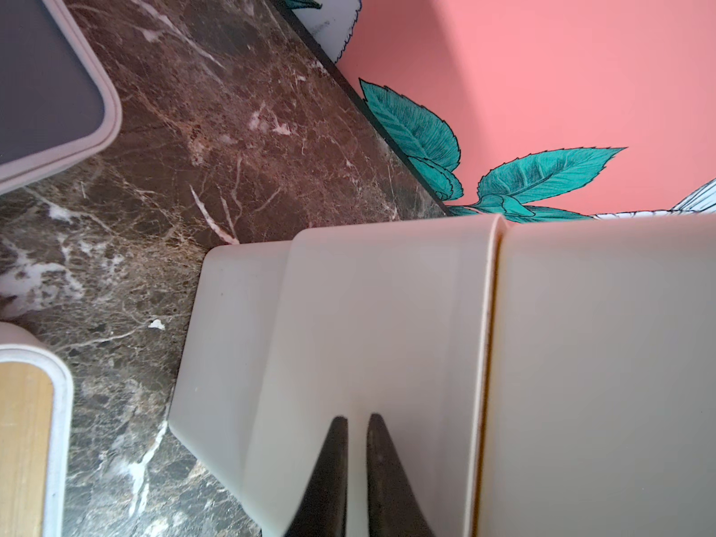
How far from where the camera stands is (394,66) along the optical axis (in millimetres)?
342

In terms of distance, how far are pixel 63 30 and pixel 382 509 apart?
0.569 ft

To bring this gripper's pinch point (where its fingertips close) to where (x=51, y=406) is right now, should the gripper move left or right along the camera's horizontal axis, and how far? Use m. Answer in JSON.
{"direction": "left", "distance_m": 0.109}

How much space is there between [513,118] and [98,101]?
1.400 ft

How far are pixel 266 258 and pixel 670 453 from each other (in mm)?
158

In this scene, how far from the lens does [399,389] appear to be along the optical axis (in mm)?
94

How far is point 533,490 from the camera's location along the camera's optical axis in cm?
7.3

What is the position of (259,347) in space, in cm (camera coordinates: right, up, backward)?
(-4.9, -3.7, -15.2)

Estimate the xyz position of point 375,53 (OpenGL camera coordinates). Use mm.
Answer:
(19, 223, -329)

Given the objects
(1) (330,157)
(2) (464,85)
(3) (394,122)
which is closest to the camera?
(1) (330,157)

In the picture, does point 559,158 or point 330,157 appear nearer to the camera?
point 330,157

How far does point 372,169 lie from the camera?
0.378 m

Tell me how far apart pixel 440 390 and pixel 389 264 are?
41 mm

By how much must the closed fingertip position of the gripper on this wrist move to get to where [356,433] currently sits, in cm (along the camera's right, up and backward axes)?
(0.0, -0.3, -0.4)

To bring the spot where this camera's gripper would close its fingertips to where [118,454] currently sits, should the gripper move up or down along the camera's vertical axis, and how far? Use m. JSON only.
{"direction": "down", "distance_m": 0.053}

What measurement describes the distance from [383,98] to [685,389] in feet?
1.313

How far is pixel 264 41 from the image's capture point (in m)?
0.242

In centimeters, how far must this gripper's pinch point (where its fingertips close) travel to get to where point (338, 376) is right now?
1.9

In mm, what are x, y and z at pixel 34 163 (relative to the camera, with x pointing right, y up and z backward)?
(-111, 34, -101)

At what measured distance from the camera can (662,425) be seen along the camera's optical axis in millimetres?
63

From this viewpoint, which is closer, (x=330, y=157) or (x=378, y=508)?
(x=378, y=508)

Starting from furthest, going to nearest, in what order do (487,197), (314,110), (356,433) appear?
(487,197) > (314,110) > (356,433)

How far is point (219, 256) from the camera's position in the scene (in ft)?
0.647

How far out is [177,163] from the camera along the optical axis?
193mm

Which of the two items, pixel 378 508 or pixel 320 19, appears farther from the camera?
pixel 320 19

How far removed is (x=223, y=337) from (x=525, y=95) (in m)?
0.398

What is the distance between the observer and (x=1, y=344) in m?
0.098
